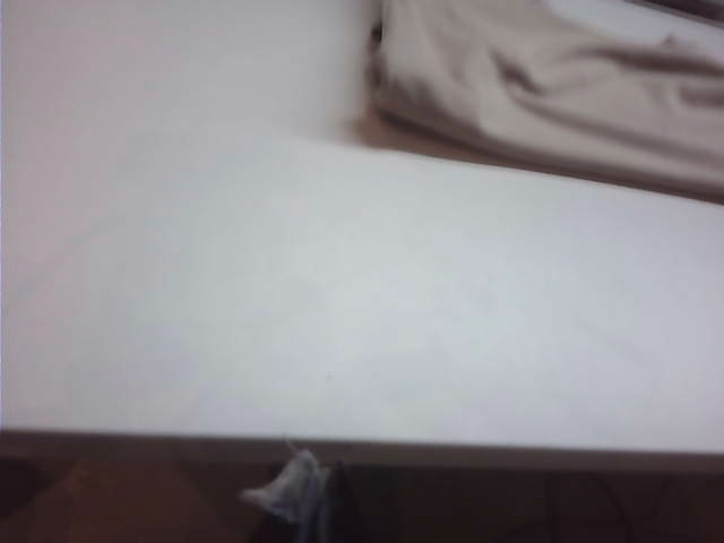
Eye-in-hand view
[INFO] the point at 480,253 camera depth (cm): 27.1
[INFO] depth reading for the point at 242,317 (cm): 21.1
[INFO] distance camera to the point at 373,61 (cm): 37.0
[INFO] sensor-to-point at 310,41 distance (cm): 36.5
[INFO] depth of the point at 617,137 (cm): 37.7
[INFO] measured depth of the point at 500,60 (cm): 36.8
